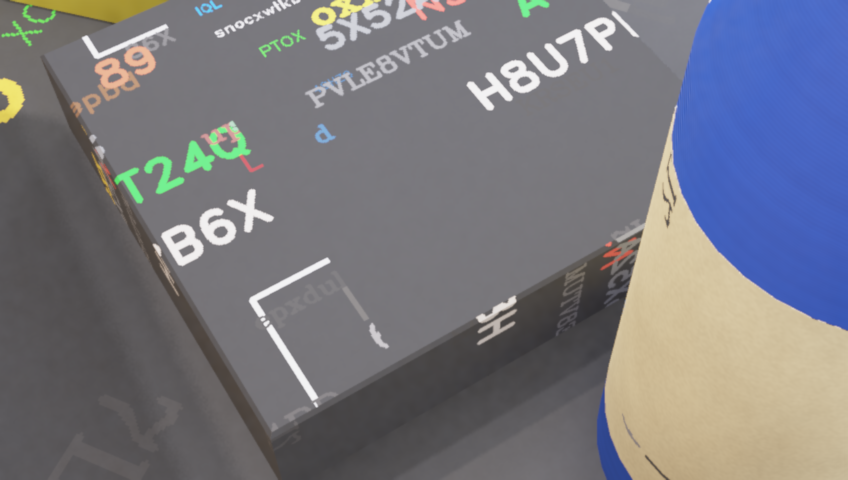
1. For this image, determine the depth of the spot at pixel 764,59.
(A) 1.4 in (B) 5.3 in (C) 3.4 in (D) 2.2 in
(B)
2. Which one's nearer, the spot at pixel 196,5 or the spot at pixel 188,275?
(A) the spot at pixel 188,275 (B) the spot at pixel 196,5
(A)
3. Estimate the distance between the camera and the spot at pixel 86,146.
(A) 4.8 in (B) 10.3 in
(B)
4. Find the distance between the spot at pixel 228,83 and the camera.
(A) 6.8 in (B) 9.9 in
(B)
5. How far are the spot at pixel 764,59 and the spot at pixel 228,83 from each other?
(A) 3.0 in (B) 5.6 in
(B)
